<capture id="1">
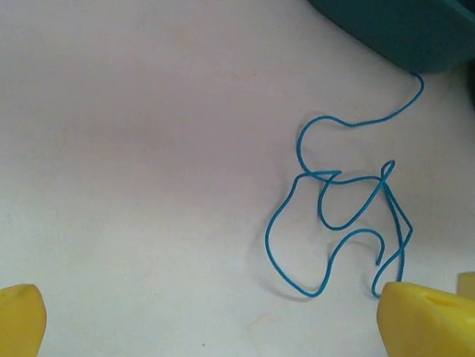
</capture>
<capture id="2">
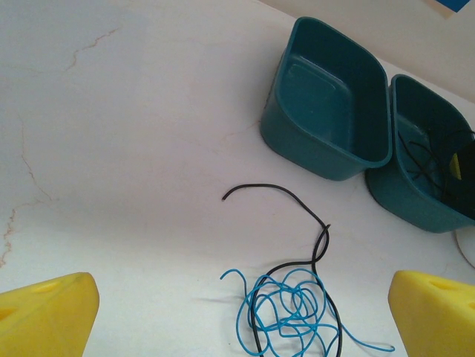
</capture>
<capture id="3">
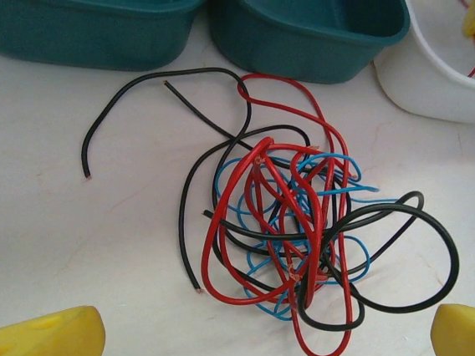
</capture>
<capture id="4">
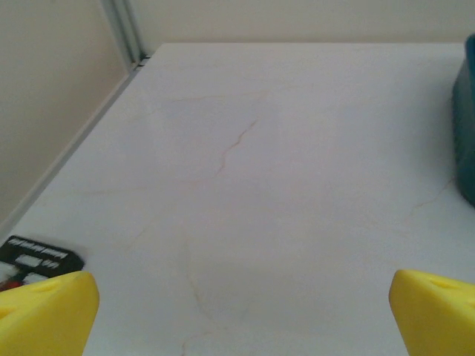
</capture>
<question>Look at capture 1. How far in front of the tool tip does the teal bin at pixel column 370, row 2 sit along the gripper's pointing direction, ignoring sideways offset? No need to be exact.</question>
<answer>0.16m.</answer>
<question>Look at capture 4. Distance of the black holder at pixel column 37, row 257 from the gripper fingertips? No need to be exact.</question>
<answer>0.21m.</answer>
